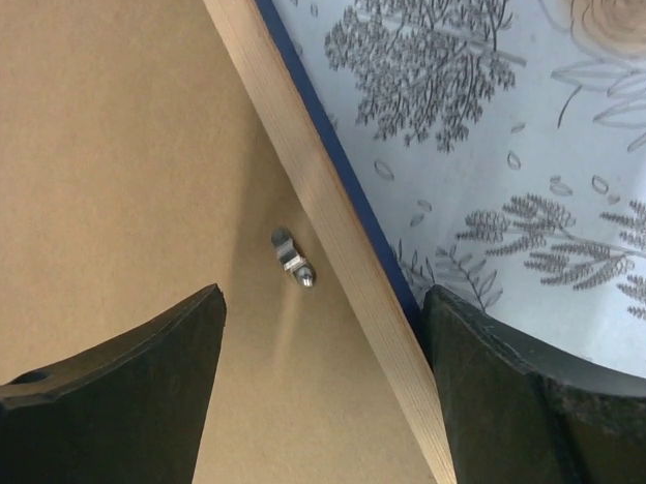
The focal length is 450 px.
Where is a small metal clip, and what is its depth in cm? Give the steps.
Position in the image: (292, 259)
Edge pixels: (274, 231), (310, 286)
Size in the image = sqrt((310 - 274)**2 + (286 - 231)**2) = 66 px
Physical size ~ 2.3 cm
Depth = focal length * physical size / size in the image = 450 * 2.3 / 66 = 15.7 cm
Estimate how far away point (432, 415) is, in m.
0.146
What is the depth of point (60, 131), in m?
0.182
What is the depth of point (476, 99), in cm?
13.5
